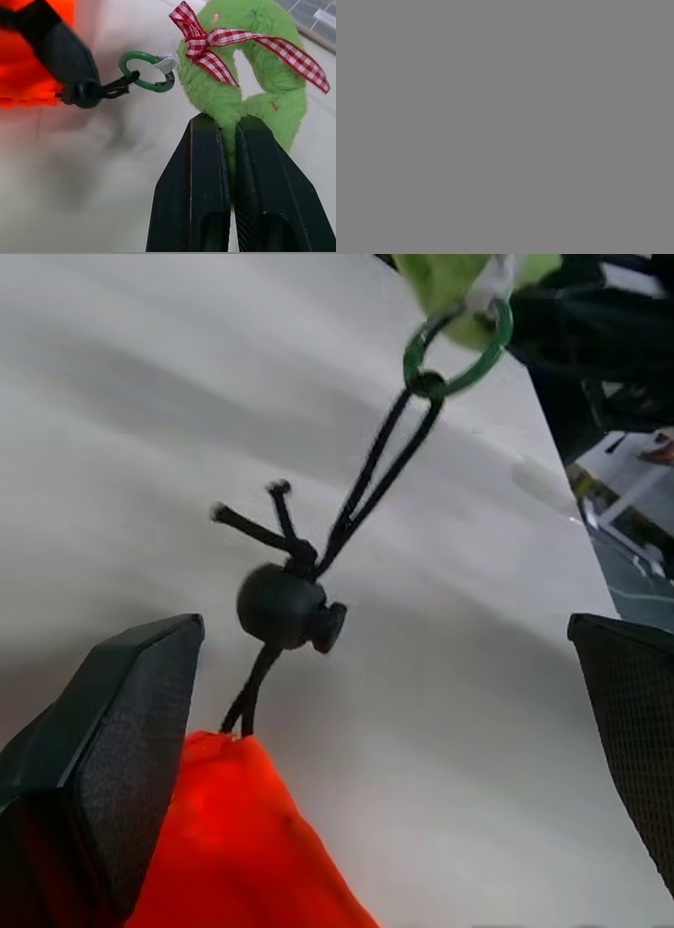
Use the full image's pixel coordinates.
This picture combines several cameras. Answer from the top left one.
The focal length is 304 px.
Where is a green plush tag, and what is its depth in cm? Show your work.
Location: (256, 66)
Opposite edges: (191, 104), (305, 50)
Apparent size = √((305 - 191)² + (104 - 50)²) = 126 px
Physical size ≈ 4.2 cm
Depth = focal length × physical size / apparent size = 304 × 4.2 / 126 = 10.1 cm
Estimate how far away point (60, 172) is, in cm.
16.4
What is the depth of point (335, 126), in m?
0.283
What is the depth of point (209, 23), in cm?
10.0
